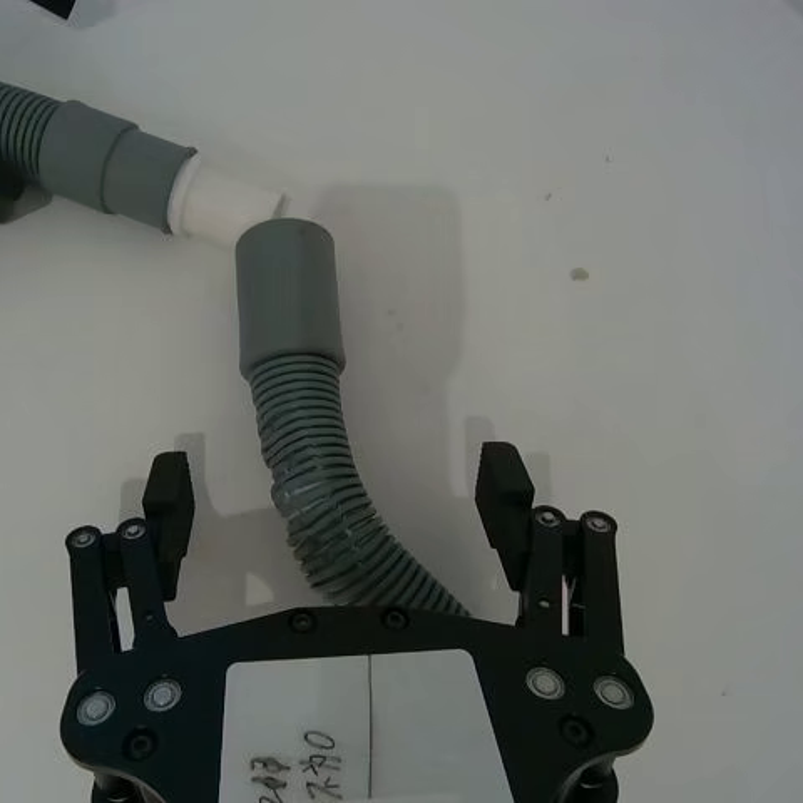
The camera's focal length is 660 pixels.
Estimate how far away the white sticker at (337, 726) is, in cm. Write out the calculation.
Real size ≈ 4.0 cm
Endpoints: (225, 726), (491, 726)
Apparent size = 491 − 225 = 266 px
Distance = focal length × real size ÷ apparent size = 660 × 4.0 ÷ 266 = 9.9 cm
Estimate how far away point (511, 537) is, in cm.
14.7
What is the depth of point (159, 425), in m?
0.159
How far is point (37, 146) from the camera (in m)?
0.161
